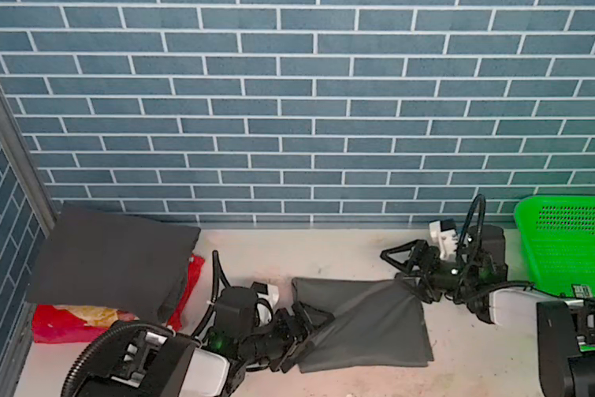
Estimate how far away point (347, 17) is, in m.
0.920
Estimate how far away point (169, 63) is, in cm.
98.0
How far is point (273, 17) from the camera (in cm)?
92.3
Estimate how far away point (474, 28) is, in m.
0.937
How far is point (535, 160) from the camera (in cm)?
114.8
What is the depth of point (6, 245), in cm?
109.0
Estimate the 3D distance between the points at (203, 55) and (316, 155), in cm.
28.1
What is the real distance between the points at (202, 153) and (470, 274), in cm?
55.6
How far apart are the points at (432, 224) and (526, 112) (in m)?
0.264
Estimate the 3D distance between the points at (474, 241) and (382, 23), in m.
0.379
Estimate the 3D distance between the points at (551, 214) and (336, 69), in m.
0.534
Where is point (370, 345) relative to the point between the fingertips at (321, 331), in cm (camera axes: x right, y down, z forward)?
8.7, 2.5, 1.5
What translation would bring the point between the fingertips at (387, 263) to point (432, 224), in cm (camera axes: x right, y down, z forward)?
8.3, -7.2, -0.9
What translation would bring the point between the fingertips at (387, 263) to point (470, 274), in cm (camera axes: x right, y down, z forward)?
11.7, 2.2, -14.6
